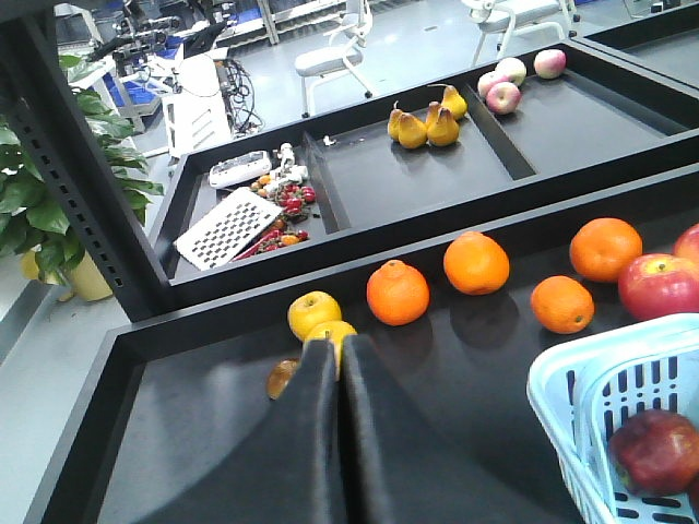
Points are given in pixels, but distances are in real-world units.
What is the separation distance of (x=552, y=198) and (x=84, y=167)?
75.5cm

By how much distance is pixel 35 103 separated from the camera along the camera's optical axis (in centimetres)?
72.1

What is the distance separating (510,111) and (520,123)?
57 mm

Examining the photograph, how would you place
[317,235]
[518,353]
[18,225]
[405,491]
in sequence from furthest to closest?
[18,225] → [317,235] → [518,353] → [405,491]

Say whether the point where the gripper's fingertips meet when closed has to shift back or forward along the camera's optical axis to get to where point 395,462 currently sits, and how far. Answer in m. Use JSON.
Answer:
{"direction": "back", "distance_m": 0.048}

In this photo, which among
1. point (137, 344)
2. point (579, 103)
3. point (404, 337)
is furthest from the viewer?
point (579, 103)

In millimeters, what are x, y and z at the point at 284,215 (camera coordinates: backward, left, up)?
(-1193, 118, 52)

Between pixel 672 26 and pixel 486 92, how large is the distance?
586 millimetres

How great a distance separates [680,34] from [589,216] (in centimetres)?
100.6

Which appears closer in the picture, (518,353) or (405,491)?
(405,491)

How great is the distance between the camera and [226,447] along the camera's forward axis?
2.324 feet

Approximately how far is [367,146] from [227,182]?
1.235ft

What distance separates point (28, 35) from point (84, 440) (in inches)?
20.56

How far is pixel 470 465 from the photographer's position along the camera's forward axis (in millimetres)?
74

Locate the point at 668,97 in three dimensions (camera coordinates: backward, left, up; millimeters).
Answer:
(-1118, -676, 289)

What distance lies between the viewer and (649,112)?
1.180m

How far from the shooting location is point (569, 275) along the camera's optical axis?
81.4 cm

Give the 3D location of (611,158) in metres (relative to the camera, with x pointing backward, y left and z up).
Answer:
(-0.927, -0.463, 0.136)

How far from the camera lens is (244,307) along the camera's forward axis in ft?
2.867

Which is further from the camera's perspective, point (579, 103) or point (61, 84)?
point (579, 103)

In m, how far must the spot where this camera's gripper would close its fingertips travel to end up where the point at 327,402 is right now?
0.024

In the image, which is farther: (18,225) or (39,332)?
(39,332)

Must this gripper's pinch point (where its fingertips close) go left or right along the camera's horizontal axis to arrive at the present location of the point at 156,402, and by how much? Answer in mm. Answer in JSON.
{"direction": "left", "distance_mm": 270}

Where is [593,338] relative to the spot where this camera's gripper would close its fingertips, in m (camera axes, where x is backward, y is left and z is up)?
(-0.381, -0.234, -0.062)

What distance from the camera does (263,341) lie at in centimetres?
87.1

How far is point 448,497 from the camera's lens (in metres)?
0.064

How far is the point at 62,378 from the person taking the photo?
6.711 ft
